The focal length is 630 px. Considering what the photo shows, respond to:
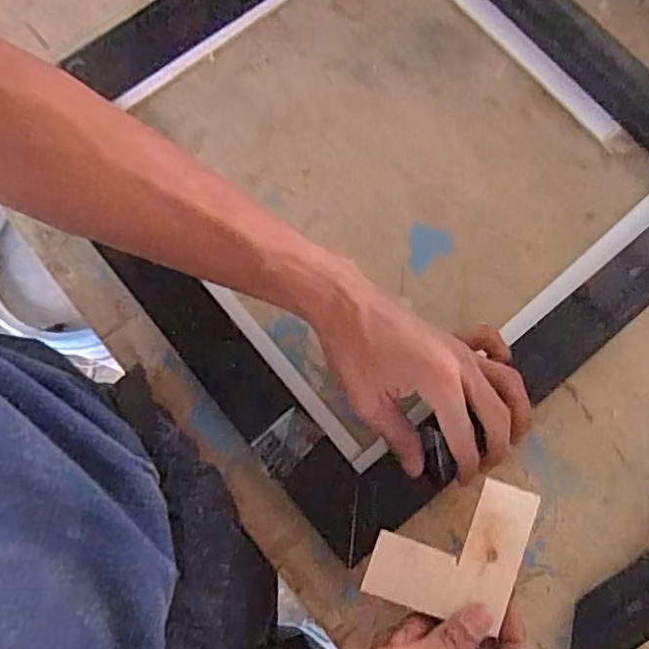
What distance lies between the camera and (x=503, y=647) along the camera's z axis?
14.26 inches

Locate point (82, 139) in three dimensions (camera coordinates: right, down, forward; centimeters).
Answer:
(-12.0, -9.4, 36.9)

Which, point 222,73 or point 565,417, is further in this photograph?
point 222,73

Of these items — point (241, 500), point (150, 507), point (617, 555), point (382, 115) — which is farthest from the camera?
point (382, 115)

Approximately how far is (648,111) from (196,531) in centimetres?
45.2

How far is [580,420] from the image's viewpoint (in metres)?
0.440

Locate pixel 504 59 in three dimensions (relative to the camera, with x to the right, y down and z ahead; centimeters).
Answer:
(15.6, -22.2, 53.1)

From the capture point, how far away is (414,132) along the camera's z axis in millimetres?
529

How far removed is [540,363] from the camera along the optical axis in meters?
0.438

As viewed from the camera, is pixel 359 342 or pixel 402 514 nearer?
pixel 359 342

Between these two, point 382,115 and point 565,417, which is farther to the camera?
point 382,115

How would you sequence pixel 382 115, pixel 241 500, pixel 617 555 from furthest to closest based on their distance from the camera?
pixel 382 115
pixel 241 500
pixel 617 555

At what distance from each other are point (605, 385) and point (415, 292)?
162 mm

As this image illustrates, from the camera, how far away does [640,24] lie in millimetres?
523

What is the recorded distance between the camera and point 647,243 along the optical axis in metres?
0.445

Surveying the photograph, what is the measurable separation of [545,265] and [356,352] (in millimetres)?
182

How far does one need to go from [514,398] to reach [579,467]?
0.083 m

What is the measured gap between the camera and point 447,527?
0.432 metres

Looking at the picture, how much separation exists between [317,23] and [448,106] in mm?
139

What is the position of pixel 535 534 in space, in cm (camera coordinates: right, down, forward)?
(15.1, 15.0, 42.2)

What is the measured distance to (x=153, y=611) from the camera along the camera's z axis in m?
0.344

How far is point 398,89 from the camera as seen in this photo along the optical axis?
545 mm

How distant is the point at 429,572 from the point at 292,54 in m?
0.439
